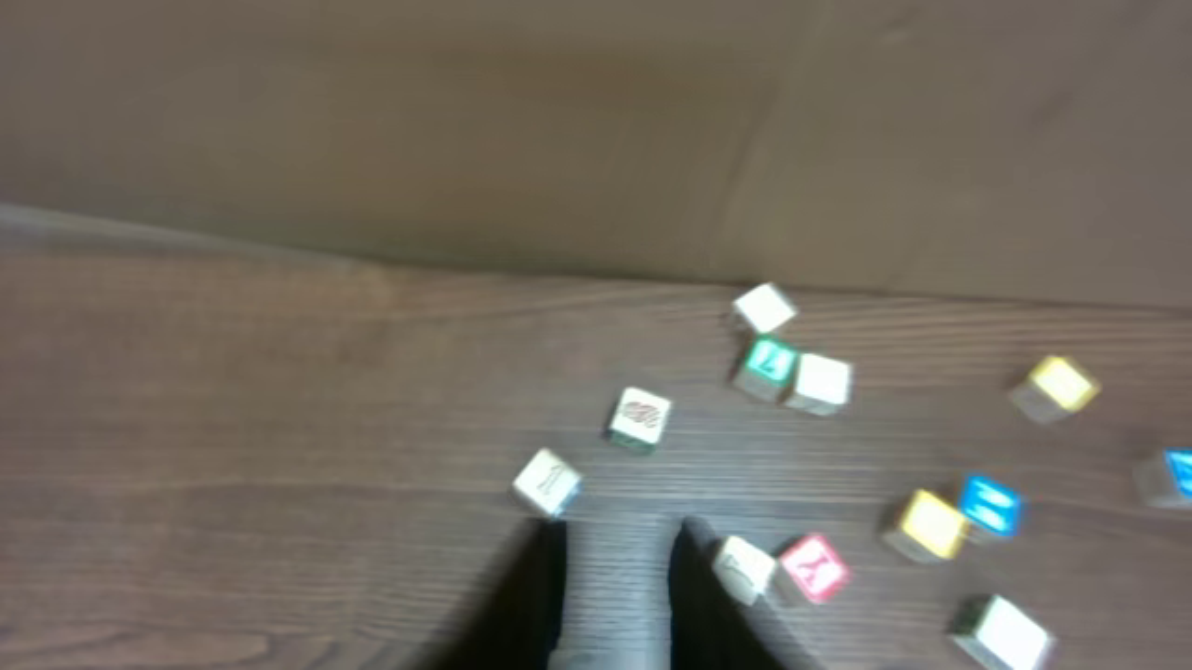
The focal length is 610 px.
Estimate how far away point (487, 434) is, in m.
0.407
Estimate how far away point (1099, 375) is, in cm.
44.6
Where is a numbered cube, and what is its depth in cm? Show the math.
Pixel: (643, 408)
Edges: (629, 446), (650, 393)
Size in pixels = √((650 - 629)² + (446 - 393)²) = 57 px
Physical size ≈ 3.7 cm
Depth = focal length · physical size / size in pixels = 610 · 3.7 / 57 = 39.6 cm
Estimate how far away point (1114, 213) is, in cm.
37.1
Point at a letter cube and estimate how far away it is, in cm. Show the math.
Pixel: (924, 533)
Edges: (904, 512), (957, 553)
Size in pixels = √((957 - 904)² + (553 - 512)²) = 67 px
Physical size ≈ 3.8 cm
Depth = focal length · physical size / size in pixels = 610 · 3.8 / 67 = 34.6 cm
